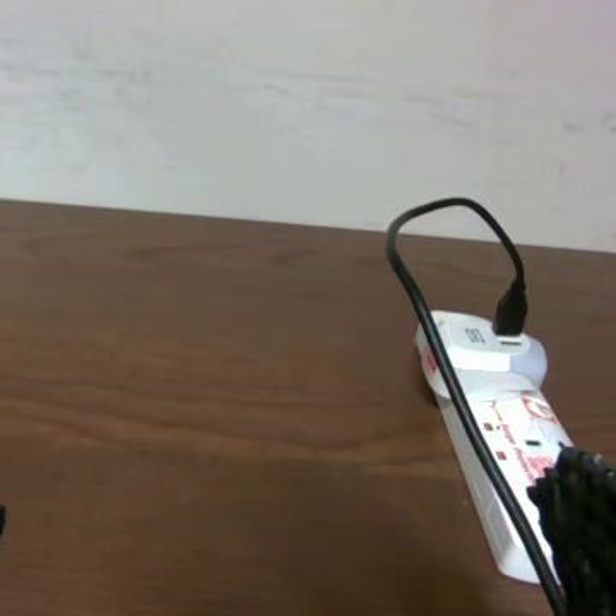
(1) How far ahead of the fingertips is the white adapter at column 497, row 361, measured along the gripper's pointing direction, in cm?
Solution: 24.1
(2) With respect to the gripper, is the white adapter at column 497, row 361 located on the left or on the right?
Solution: right
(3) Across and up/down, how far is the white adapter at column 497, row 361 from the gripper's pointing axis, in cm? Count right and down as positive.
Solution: [15.5, 11.1]
